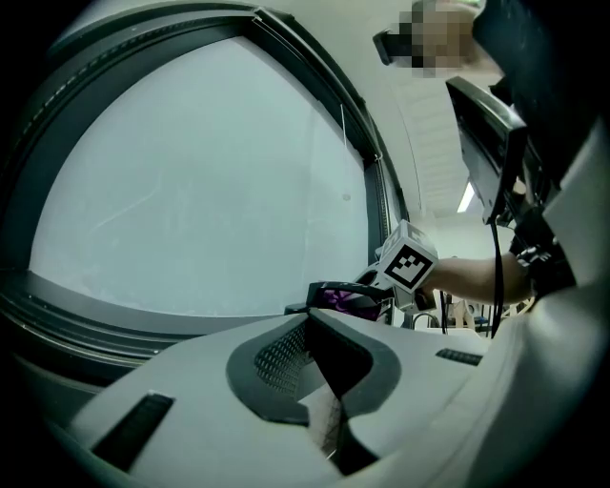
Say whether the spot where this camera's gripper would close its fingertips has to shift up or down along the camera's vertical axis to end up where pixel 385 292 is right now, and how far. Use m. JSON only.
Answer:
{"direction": "down", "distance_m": 0.028}

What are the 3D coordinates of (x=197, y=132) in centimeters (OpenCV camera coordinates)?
(-15.7, -16.4, 14.7)

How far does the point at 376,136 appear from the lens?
108.9 centimetres

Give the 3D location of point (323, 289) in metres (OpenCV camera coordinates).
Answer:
(0.030, 0.079, 0.242)

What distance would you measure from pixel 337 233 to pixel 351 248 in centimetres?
9.2

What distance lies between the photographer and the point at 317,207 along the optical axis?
1.113 feet

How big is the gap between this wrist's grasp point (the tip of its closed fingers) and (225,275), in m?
0.132

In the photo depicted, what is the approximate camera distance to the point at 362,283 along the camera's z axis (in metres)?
0.299

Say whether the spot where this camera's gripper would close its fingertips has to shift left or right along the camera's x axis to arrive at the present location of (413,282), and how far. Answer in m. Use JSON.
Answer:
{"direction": "right", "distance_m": 0.148}

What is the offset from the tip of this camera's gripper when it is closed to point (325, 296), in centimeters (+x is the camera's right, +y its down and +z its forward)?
(2.7, 4.2, 14.0)

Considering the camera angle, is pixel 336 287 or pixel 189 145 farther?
pixel 336 287

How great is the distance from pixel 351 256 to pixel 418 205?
241.8cm

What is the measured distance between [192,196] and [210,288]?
11.8 centimetres

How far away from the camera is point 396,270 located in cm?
18.5

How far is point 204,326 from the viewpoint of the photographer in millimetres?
140

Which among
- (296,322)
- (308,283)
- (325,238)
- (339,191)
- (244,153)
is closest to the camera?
(296,322)

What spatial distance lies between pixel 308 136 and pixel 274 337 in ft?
1.442

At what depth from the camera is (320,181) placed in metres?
0.360

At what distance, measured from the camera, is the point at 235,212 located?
193 mm

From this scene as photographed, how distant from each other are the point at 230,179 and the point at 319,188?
22.7 cm

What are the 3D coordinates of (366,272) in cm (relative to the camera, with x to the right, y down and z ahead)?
(13.2, 6.1, 29.7)

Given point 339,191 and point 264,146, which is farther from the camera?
point 339,191

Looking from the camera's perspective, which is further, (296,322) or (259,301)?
(259,301)

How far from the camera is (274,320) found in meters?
0.094

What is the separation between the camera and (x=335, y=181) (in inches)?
16.46

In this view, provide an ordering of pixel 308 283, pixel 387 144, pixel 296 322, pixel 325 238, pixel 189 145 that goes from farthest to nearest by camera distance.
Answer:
pixel 387 144, pixel 325 238, pixel 308 283, pixel 189 145, pixel 296 322

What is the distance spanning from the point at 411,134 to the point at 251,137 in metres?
1.700
